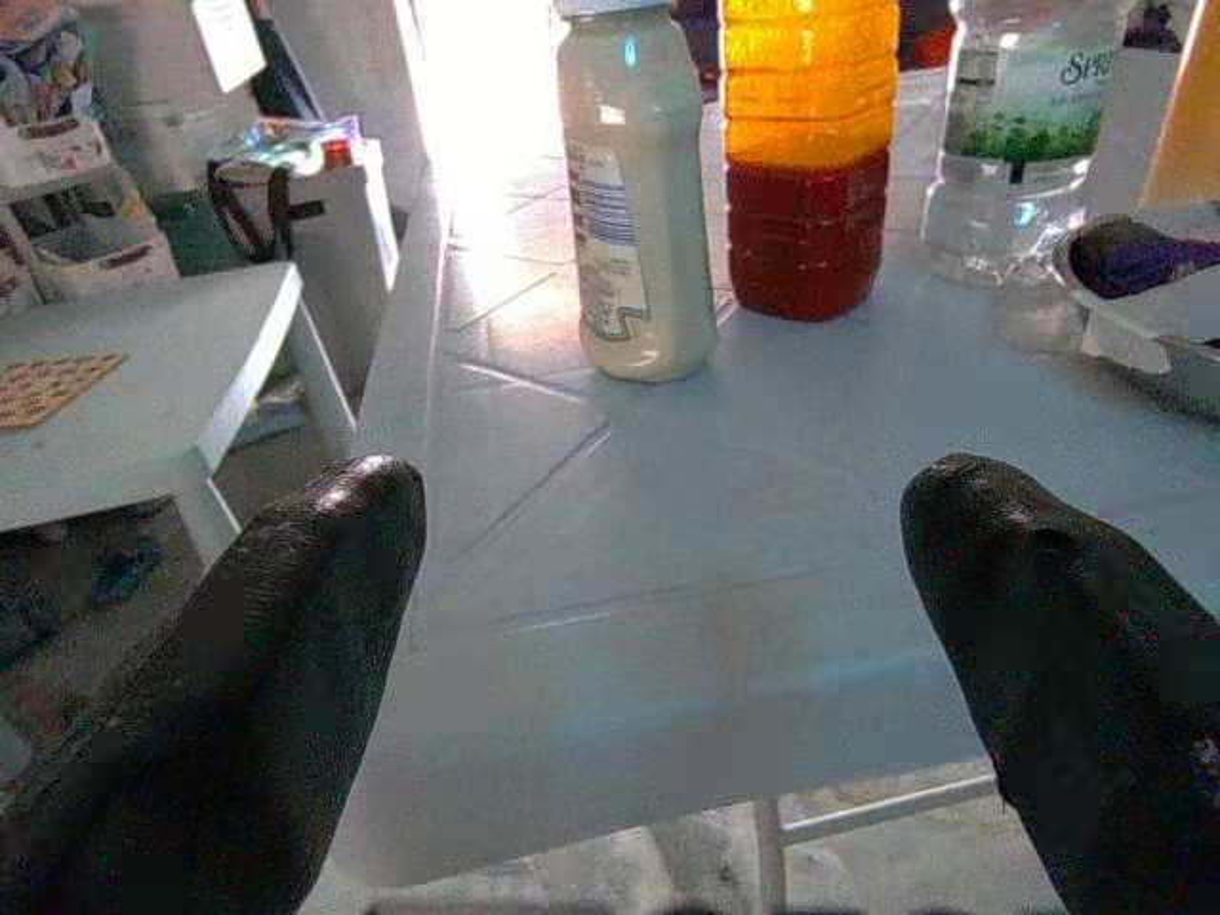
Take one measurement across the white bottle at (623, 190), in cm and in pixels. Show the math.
True span ≈ 4.7 cm
Edges: (569, 194), (702, 185)
Span in the image = √((702 − 569)² + (194 − 185)²) = 133 px
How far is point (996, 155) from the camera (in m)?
0.31
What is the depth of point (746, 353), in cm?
30.5
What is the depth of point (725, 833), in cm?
88.7
